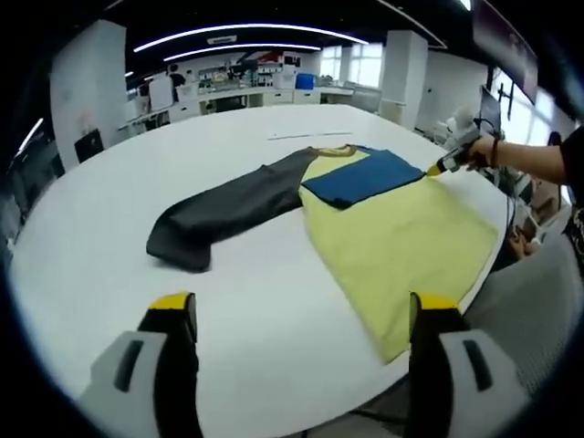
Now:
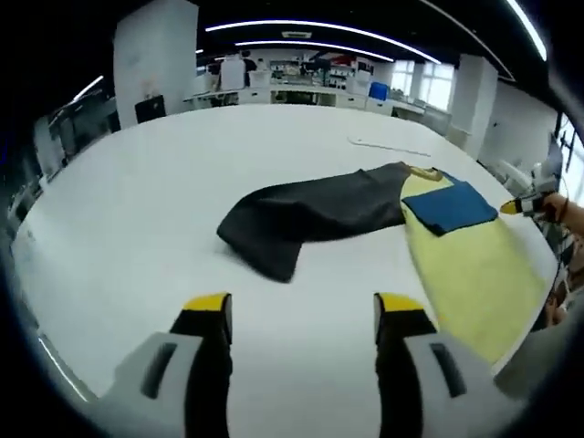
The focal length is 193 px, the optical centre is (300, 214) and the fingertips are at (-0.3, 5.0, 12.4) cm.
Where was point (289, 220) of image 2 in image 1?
[194, 227]
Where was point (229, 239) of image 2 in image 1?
[156, 252]
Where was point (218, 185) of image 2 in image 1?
[149, 208]
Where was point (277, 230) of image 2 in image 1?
[188, 238]
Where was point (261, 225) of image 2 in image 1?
[178, 235]
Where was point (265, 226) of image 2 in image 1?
[180, 237]
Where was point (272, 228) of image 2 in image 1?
[185, 237]
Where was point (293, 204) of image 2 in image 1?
[195, 213]
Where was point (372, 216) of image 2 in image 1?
[267, 207]
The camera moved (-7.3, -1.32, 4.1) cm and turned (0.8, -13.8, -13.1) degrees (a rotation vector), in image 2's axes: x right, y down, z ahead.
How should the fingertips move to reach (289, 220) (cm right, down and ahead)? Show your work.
Same point in image 1: (194, 227)
Lens distortion: too large to triangulate
Estimated depth ~ 21.8 cm
Right of the camera = (x - centre x) * depth / focal length = (289 - 300) * 21.8 / 193 = -1.2 cm
Down from the camera = (y - centre y) * depth / focal length = (220 - 214) * 21.8 / 193 = 0.7 cm
Offset = (right, down, depth) - fingertips = (-1.2, 0.7, 21.8) - (-0.3, 5.0, 12.4) = (-0.9, -4.3, 9.4) cm
Between the fingers? no
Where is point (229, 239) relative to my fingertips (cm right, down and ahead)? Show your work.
Same point in image 1: (156, 252)
Lens distortion: too large to triangulate
Estimated depth ~ 19.7 cm
Right of the camera ~ -7.7 cm
Down from the camera ~ 2.7 cm
Offset = (right, down, depth) - fingertips = (-7.7, 2.7, 19.7) - (-0.3, 5.0, 12.4) = (-7.4, -2.3, 7.3) cm
Between the fingers? no
